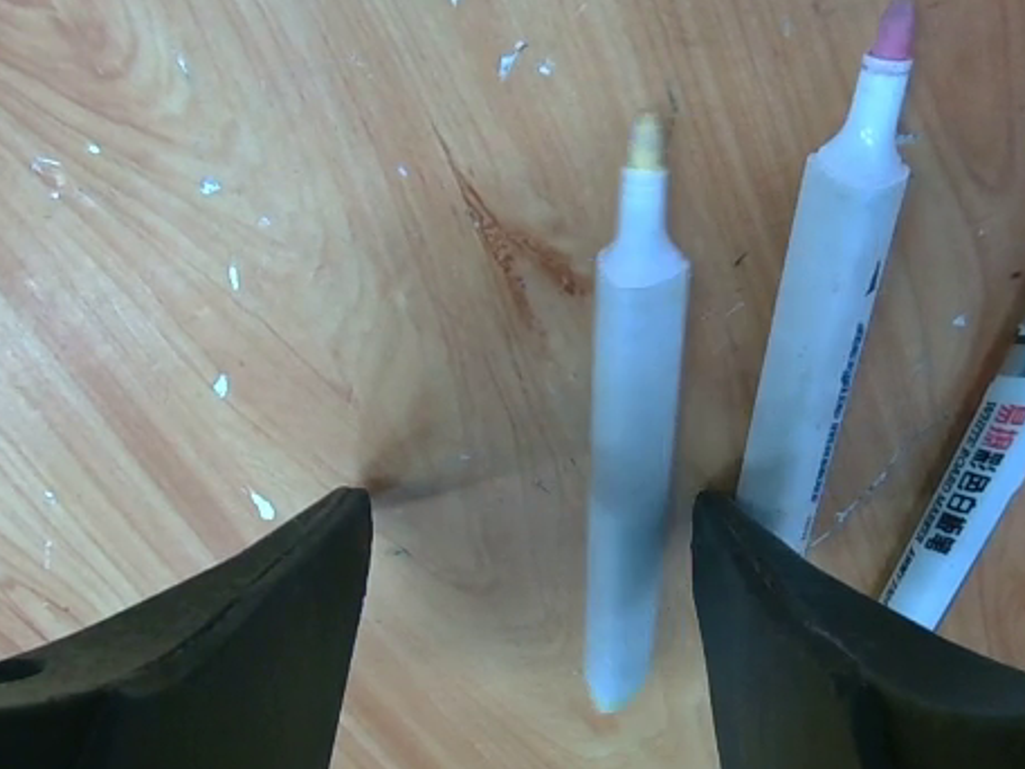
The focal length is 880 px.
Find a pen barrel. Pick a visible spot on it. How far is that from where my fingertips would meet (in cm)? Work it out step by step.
Where the fingertips would meet: pixel (528, 514), depth ≈ 14.9 cm
Pen barrel: pixel (641, 320), depth ≈ 12.2 cm
Ahead = object depth − fingertip depth = 12.2 − 14.9 = -2.7 cm
Right of the fingertips ≈ 1.7 cm
Down from the fingertips ≈ -3.0 cm
Distance = √(ahead² + right² + down²) = √((-2.7)² + 1.7² + (-3.0)²) = 4.4 cm
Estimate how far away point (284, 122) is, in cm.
11.6
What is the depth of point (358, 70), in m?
0.111
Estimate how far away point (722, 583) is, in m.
0.121
